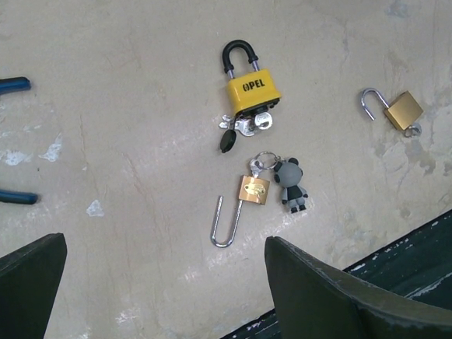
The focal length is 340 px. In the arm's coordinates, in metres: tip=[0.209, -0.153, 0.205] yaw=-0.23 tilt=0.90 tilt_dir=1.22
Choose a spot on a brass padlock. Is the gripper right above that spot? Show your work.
Brass padlock: pixel (404, 110)
Where the gripper would land: (143, 220)
Error right in the picture ~ 0.295 m
Error up in the picture ~ 0.125 m
Picture right, in the arm's axes = (cos(yaw), sin(yaw)) = (cos(-0.23), sin(-0.23)) = (0.974, -0.228)
Picture up, in the arm's axes = (-sin(yaw), cos(yaw)) = (0.228, 0.974)
Move = error right * picture right + error up * picture up = 0.295 * (0.974, -0.228) + 0.125 * (0.228, 0.974) = (0.316, 0.054) m
Target = tip + move = (0.209, -0.153) + (0.316, 0.054) = (0.525, -0.099) m
Length of the move = sqrt(0.316**2 + 0.054**2) = 0.321 m
Lined up (within 0.02 m)? 0.321 >= 0.02, so no
